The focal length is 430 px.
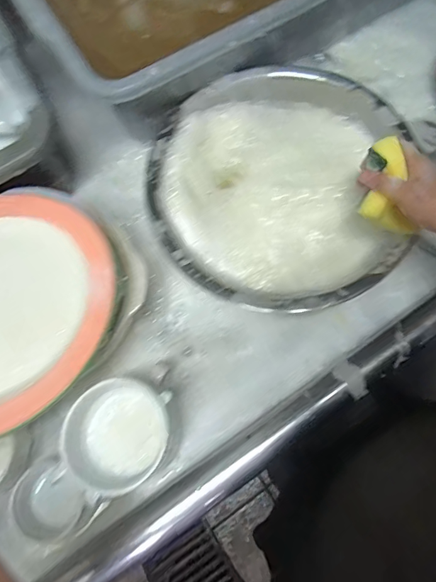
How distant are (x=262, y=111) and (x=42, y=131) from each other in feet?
0.919

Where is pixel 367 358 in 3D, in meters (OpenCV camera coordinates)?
(0.161, 0.070, 0.469)

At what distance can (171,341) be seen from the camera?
1.822 ft

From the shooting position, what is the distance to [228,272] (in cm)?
52.1

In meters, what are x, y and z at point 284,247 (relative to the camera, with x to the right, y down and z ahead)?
(0.083, -0.056, 0.534)

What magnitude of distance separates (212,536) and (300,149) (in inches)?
43.34

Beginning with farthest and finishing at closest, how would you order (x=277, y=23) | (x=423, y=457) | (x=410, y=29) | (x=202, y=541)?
(x=202, y=541), (x=423, y=457), (x=410, y=29), (x=277, y=23)

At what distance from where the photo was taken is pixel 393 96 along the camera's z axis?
584 millimetres

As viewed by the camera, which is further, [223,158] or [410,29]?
[410,29]

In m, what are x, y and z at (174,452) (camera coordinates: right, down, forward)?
(-0.046, 0.174, 0.522)

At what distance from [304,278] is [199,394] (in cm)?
18.6

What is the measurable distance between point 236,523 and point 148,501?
86.8 centimetres

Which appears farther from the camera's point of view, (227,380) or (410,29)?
(410,29)

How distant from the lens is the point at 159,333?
55.9 cm

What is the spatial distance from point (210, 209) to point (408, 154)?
0.245 meters

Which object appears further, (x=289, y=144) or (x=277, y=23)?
(x=289, y=144)

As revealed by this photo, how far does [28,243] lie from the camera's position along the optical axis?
47.6cm

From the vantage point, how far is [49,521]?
0.535 m

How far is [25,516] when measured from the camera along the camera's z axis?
0.528 meters

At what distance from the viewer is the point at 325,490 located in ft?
2.894

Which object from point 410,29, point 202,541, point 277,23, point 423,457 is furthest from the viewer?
point 202,541

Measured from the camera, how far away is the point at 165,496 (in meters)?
0.510

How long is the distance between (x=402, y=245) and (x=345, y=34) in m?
0.369
